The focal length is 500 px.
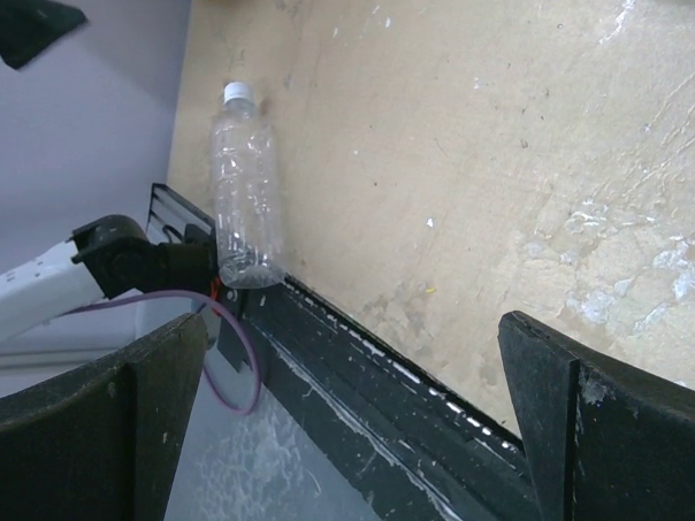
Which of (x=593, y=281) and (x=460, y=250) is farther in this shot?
(x=460, y=250)

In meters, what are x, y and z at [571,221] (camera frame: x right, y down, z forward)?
(0.119, -0.021, 0.260)

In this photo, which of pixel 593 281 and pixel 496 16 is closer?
pixel 593 281

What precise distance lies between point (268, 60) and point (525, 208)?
36.9 cm

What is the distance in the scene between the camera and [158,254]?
1.788 ft

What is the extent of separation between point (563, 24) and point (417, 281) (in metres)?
0.179

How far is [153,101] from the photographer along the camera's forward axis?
78.9 centimetres

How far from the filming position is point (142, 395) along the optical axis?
0.105m

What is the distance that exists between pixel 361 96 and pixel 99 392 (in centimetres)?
36.0

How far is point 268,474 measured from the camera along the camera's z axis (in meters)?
0.496

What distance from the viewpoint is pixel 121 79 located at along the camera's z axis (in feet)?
2.479

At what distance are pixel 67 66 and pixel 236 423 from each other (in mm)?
559

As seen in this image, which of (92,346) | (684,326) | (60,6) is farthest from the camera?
(92,346)

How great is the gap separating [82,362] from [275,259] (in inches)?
21.92

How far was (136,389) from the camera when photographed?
10.2cm

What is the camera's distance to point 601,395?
0.087 m

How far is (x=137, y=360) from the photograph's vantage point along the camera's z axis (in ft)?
0.339

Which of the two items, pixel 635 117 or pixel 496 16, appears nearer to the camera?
pixel 635 117

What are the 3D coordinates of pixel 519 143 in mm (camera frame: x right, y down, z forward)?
(100, -68, 287)

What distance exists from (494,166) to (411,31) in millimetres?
133

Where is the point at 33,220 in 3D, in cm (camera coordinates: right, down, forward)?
(-47.3, -6.1, 75.3)

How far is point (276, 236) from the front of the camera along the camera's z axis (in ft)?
1.581

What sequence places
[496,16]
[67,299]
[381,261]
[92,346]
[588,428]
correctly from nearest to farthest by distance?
[588,428]
[496,16]
[381,261]
[67,299]
[92,346]
